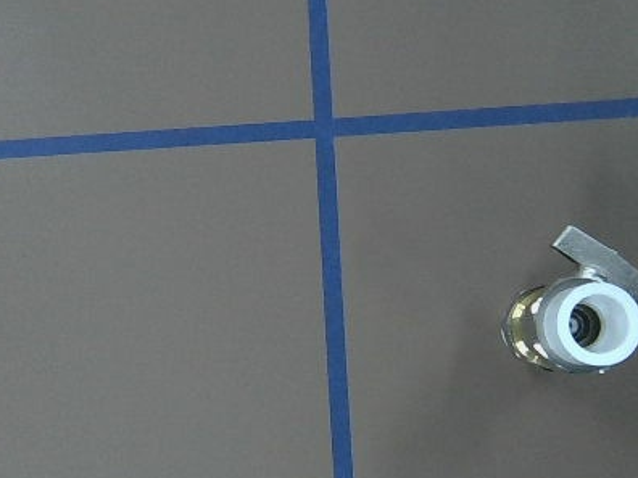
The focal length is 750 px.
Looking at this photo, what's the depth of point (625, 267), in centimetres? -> 33.9
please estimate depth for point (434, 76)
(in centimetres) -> 40.8
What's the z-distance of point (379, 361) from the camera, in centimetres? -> 39.1
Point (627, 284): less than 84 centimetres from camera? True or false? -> True
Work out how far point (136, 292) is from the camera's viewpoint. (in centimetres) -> 39.5
